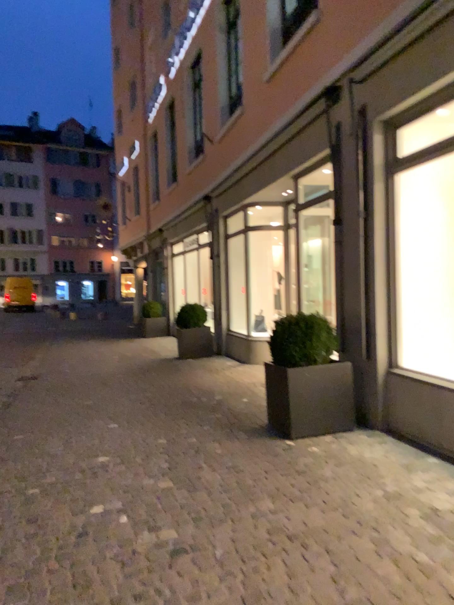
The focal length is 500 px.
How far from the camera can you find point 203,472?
11.4 feet

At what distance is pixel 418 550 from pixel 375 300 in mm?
2266

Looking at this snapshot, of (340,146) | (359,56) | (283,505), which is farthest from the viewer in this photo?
(340,146)

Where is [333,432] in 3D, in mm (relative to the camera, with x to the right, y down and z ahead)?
(915, 1164, 4219)

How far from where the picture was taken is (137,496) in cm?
314

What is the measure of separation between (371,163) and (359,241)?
678 millimetres

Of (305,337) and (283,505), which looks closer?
(283,505)

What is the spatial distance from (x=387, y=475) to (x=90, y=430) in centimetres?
277

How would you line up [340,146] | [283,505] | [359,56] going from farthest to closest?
[340,146], [359,56], [283,505]

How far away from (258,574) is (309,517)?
1.89ft

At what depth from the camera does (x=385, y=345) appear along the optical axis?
4.21m

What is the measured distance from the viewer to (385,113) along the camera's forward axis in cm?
398

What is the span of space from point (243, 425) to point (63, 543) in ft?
7.26

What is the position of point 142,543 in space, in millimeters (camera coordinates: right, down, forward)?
(-433, 1275, 2549)

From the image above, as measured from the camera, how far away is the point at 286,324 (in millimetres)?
4418

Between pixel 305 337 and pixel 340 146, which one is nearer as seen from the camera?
pixel 305 337

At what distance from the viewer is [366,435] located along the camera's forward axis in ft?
13.4

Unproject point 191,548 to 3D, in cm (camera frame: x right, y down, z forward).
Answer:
(-17, 126, 247)

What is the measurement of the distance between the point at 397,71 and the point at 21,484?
4.15m

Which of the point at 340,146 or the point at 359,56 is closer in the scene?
the point at 359,56

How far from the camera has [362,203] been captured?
4422mm

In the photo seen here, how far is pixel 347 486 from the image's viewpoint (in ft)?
10.0

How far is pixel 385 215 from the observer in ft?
13.7
